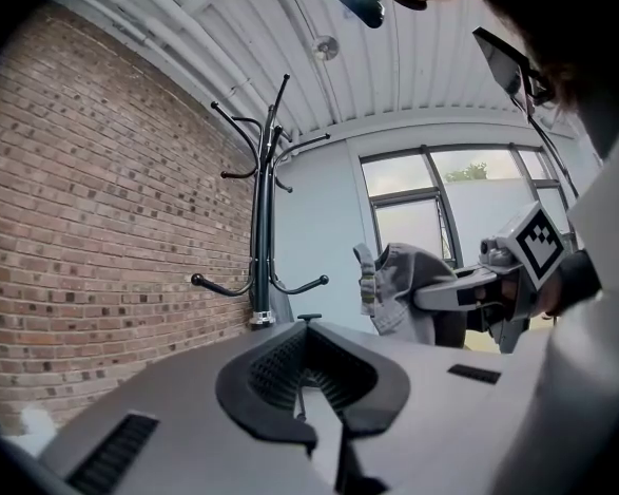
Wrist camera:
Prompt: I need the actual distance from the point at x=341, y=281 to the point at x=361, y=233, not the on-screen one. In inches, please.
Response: 20.5

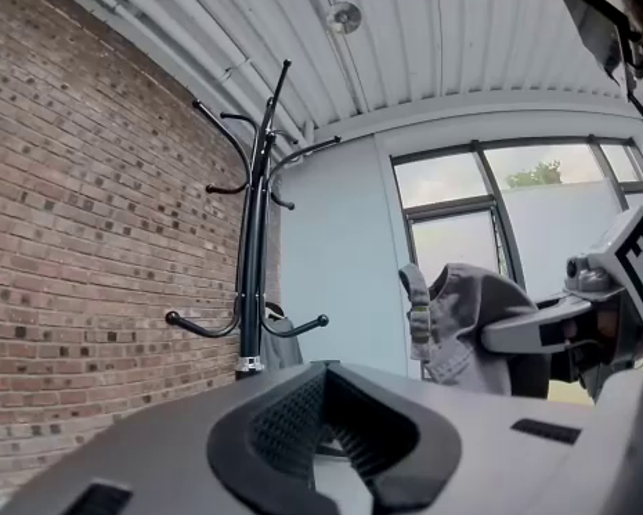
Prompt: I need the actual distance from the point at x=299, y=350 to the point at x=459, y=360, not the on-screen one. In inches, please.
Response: 59.8

